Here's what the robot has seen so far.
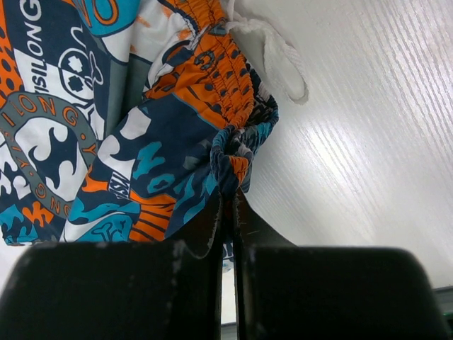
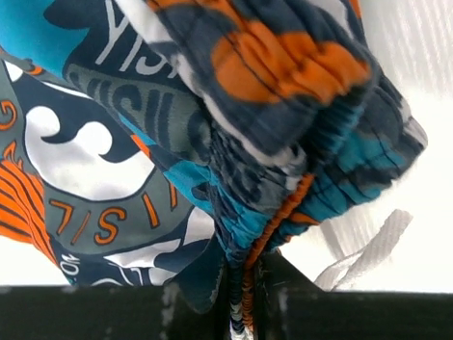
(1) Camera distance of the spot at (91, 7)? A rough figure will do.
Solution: 5 inches
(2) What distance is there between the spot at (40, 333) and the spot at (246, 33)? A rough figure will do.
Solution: 3 inches
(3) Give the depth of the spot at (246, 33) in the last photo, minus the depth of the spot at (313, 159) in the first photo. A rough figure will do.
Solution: -6 inches
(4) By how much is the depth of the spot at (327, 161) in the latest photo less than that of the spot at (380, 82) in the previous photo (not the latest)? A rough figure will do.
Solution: 4 inches
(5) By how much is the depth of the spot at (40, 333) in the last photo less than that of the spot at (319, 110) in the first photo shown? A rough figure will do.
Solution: 7 inches
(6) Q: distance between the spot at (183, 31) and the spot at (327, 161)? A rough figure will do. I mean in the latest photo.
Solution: 2 inches
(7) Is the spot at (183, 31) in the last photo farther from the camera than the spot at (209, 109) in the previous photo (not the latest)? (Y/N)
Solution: N
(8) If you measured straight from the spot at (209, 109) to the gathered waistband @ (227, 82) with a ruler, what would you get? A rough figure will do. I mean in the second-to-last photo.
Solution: 1 inch
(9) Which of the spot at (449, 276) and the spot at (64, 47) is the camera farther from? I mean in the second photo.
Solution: The spot at (449, 276)
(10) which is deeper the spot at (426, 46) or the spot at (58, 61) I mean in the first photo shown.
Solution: The spot at (58, 61)
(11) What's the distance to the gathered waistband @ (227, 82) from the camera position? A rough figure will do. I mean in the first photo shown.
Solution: 7 inches
